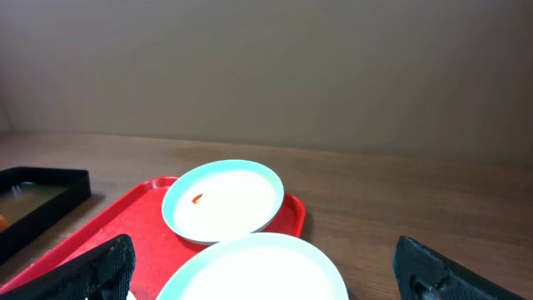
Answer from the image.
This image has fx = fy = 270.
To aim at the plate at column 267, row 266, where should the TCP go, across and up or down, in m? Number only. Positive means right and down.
[+0.003, +0.174]
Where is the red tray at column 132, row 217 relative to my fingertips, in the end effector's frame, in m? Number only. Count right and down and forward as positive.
[-0.207, +0.198, +0.262]
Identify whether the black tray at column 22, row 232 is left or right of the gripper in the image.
left
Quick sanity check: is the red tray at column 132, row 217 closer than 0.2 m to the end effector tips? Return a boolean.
False
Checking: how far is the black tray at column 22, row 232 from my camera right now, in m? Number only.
0.358
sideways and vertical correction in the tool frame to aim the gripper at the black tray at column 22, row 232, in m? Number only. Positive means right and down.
[-0.324, +0.179]
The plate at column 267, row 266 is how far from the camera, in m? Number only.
0.302
